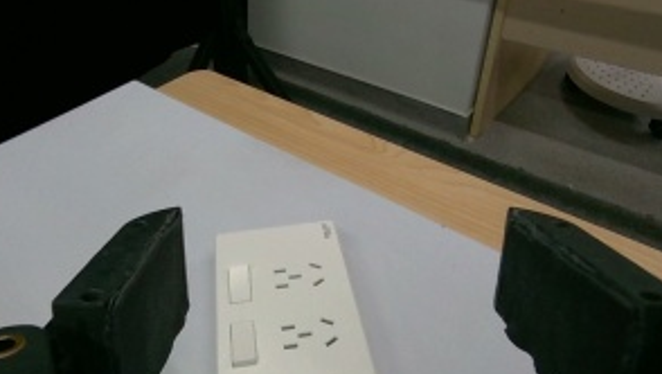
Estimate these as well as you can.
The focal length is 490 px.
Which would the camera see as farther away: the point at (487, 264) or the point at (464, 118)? point at (464, 118)
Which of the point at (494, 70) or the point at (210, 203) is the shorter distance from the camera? point at (210, 203)
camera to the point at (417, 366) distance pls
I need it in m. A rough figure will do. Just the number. 0.29
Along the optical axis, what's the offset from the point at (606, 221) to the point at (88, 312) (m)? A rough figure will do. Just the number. -1.24
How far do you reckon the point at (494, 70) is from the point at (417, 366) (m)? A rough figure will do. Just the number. 1.30
